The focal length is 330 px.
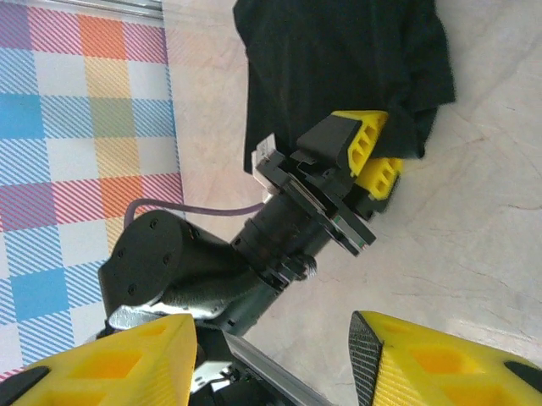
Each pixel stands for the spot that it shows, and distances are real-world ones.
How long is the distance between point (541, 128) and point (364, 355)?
0.19 meters

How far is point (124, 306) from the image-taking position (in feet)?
0.57

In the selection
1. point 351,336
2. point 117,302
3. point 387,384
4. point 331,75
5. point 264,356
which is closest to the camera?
point 387,384

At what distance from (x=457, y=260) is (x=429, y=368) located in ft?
0.64

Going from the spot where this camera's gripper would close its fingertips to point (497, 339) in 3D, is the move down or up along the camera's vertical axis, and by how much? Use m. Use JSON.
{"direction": "down", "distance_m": 0.056}

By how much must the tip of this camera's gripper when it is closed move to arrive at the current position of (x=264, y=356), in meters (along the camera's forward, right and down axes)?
(0.420, -0.005, 0.201)

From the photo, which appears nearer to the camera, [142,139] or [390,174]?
[390,174]

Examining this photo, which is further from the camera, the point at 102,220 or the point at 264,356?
the point at 102,220

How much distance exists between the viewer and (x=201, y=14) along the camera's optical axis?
553 mm

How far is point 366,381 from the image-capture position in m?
0.08

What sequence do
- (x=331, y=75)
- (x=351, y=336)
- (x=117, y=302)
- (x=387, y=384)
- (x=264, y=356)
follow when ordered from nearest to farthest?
(x=387, y=384) < (x=351, y=336) < (x=117, y=302) < (x=331, y=75) < (x=264, y=356)

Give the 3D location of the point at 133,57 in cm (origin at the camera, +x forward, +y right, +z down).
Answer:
(75.6, -30.6, -33.5)

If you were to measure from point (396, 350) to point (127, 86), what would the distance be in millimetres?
818

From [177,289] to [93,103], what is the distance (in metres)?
0.68

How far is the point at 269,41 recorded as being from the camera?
1.207 ft

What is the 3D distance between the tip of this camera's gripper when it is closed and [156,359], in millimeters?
37

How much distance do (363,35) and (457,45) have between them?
0.07 m

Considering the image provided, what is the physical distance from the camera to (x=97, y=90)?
0.71 meters

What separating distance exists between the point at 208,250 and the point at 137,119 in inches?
26.00

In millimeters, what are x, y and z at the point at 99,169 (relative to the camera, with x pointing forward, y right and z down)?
(714, -361, -75)

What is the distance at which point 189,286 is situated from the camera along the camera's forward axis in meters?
0.18

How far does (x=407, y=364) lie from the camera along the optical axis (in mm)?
62

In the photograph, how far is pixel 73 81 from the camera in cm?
69.1

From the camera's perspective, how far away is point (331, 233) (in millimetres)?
240

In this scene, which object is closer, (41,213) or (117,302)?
(117,302)

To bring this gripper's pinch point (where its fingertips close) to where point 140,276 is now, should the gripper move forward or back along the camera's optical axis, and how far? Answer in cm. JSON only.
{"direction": "forward", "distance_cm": 8.5}

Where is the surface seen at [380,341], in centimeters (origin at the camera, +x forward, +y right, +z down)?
(7.1, 2.4, 2.9)
